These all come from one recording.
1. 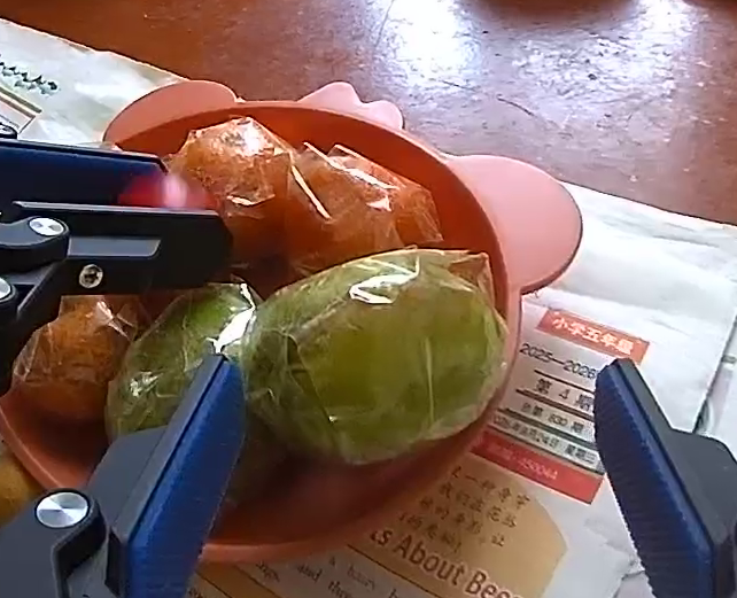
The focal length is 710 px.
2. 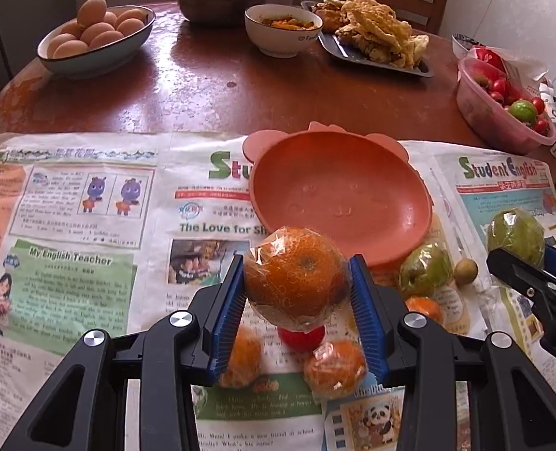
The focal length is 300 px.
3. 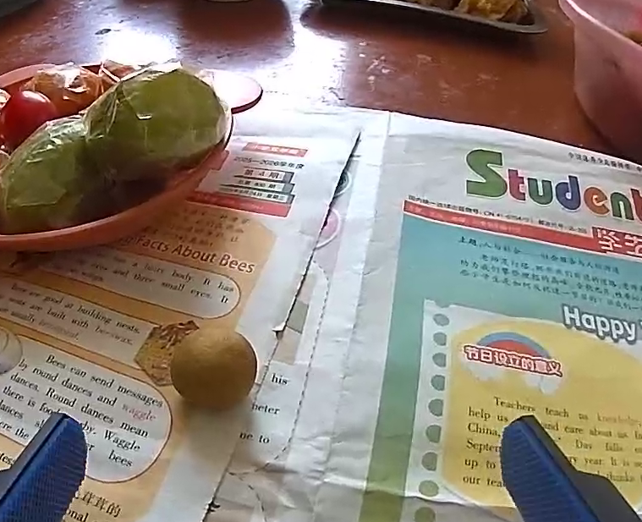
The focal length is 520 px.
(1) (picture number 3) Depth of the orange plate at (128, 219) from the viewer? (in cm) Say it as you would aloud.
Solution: sixteen centimetres
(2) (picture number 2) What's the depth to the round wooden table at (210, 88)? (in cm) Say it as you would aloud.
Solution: thirty-two centimetres
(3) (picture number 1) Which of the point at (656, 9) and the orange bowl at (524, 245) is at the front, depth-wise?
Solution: the orange bowl at (524, 245)
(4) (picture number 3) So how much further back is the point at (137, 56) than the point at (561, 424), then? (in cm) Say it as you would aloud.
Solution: seventeen centimetres
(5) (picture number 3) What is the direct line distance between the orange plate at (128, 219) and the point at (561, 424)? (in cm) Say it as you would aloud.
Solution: sixteen centimetres
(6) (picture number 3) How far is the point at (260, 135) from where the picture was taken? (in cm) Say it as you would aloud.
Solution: twenty-four centimetres
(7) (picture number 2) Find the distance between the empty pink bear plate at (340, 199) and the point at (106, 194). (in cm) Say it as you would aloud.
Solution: twenty centimetres
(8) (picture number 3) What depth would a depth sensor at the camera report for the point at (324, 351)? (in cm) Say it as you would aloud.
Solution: sixteen centimetres
